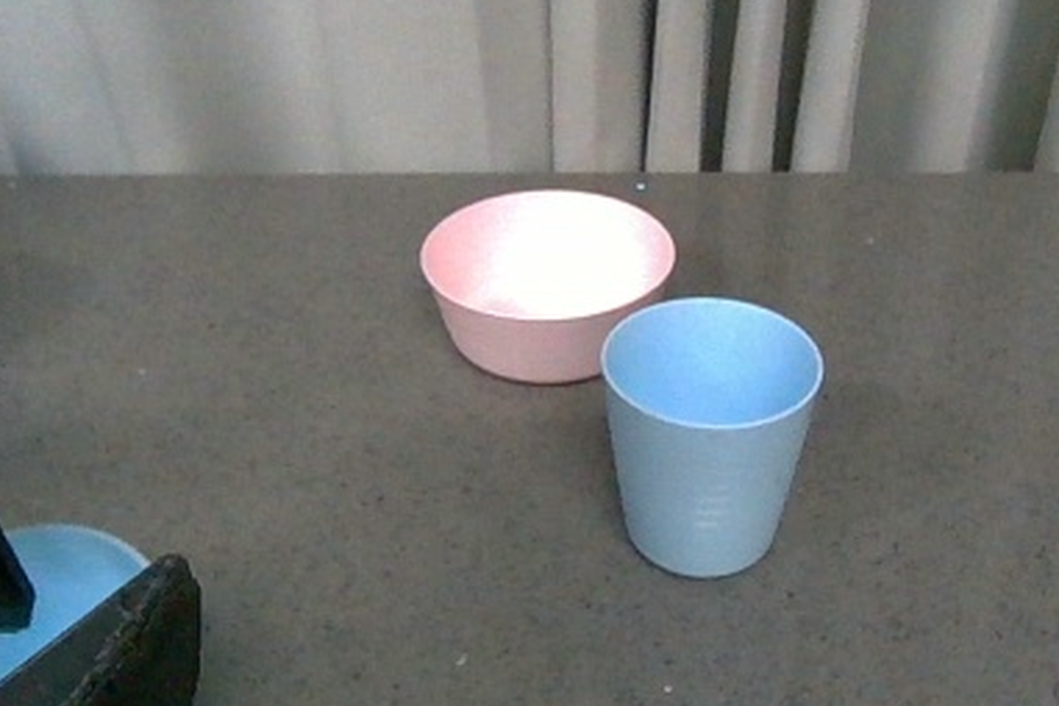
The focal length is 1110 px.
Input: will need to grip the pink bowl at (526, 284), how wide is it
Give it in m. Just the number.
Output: 0.110
